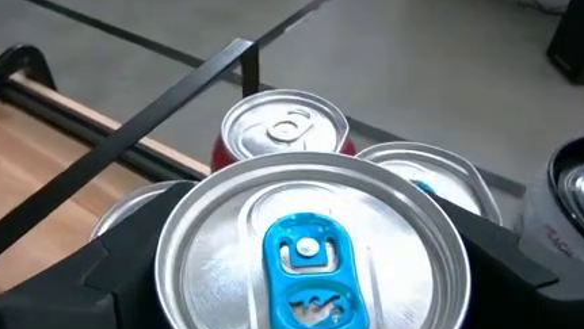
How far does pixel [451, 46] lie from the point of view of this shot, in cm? Around 212.7cm.
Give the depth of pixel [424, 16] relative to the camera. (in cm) Somewhere near 232.1cm.
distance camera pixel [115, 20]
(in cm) Somewhere near 220.0cm.
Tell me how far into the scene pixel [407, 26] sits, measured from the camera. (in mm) Estimated at 2248mm.
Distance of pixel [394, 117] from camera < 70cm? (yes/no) no
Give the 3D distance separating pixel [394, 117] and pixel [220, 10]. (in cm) Looks like 115.7cm.
